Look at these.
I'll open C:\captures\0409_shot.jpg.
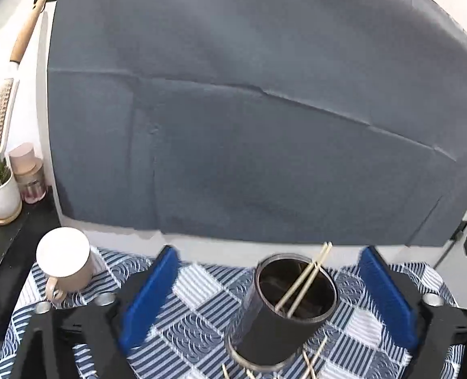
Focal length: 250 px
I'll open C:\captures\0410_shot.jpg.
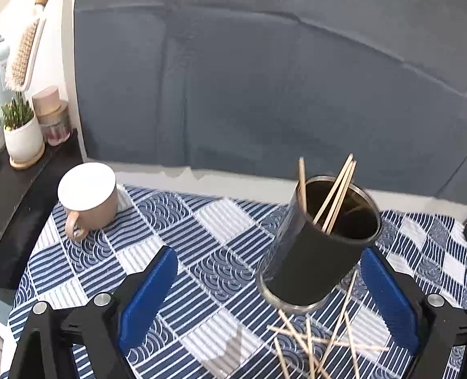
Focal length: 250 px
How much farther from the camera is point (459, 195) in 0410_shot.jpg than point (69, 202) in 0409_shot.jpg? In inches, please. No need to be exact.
4 inches.
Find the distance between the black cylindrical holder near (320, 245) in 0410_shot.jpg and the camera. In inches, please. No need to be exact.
Roughly 9 inches.
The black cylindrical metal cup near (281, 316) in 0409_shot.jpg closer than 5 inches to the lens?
No.
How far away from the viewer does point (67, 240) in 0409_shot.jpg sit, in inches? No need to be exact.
Roughly 14 inches.
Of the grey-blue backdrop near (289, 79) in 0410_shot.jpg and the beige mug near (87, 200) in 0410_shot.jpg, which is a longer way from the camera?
The grey-blue backdrop.
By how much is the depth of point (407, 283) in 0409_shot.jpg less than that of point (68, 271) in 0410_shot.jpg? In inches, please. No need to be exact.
9 inches.
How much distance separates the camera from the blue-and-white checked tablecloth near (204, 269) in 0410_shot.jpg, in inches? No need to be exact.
Roughly 14 inches.
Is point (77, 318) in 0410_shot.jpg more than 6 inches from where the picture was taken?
No.
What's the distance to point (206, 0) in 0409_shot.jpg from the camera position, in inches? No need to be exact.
Roughly 11 inches.
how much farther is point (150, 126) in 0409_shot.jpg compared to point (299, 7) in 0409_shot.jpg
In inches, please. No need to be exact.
Roughly 4 inches.
